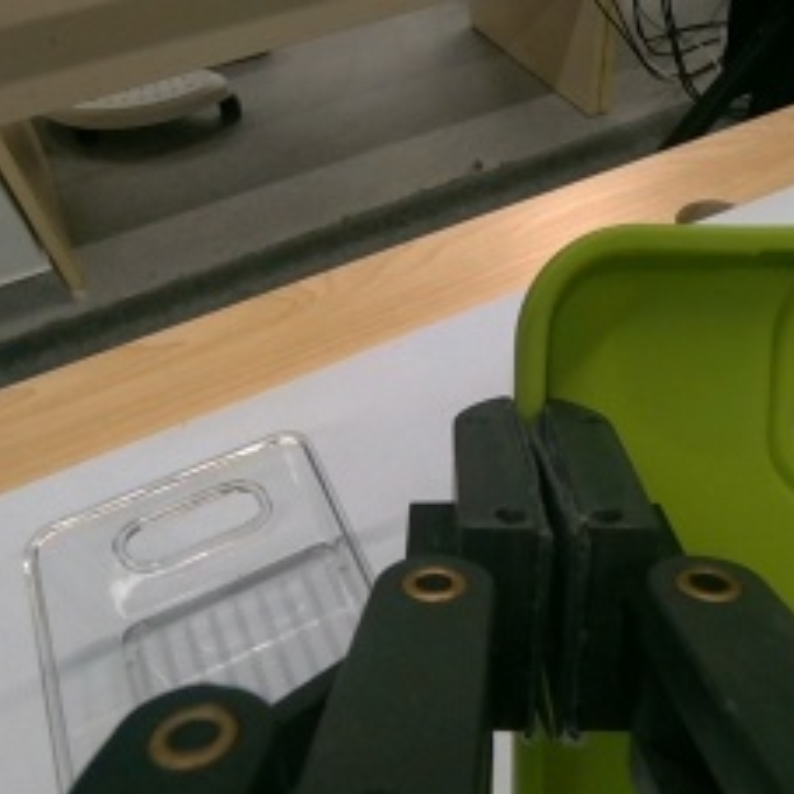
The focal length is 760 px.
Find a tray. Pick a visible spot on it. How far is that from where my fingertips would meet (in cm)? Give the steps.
Where the fingertips would meet: at (514, 468), depth ≈ 11.4 cm
Tray: at (204, 578), depth ≈ 31.8 cm
Forward = object depth - fingertip depth = 31.8 - 11.4 = 20.4 cm
Right of the fingertips ≈ -11.2 cm
Down from the fingertips ≈ 6.0 cm
Distance = √(forward² + right² + down²) = √(20.4² + (-11.2)² + 6.0²) = 24.0 cm
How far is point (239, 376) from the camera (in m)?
0.423
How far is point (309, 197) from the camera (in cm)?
156.8
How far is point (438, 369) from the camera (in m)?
0.389
